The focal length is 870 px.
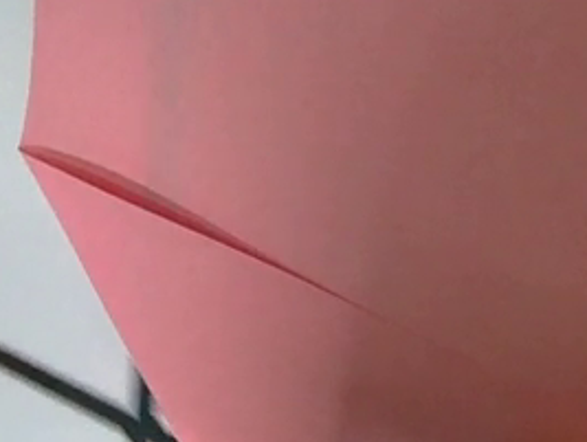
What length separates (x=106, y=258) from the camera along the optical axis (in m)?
0.11

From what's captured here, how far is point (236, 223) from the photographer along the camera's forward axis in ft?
0.31

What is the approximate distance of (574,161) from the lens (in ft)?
0.24

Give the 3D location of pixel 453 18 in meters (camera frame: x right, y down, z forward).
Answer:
(0.014, -0.018, 0.075)

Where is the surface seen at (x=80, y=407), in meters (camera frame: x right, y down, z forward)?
(-0.028, 0.025, 0.119)

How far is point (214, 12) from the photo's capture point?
3.48 inches

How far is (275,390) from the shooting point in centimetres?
9.9

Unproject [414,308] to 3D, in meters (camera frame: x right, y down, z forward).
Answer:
(0.012, 0.009, 0.086)

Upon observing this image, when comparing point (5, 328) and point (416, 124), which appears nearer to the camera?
point (416, 124)

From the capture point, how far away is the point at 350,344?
0.301ft

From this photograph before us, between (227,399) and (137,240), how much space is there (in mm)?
21

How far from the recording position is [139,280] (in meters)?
0.10

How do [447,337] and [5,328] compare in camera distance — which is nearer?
[447,337]

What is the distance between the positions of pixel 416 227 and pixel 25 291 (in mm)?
58

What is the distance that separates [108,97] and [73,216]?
0.02m

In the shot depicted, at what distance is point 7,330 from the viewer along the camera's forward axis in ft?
0.40

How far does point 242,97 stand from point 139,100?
0.045ft

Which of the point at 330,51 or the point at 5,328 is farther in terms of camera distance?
the point at 5,328

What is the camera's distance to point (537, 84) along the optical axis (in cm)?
7.3

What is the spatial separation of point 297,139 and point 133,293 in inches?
1.26

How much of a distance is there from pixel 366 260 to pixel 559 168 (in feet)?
0.07
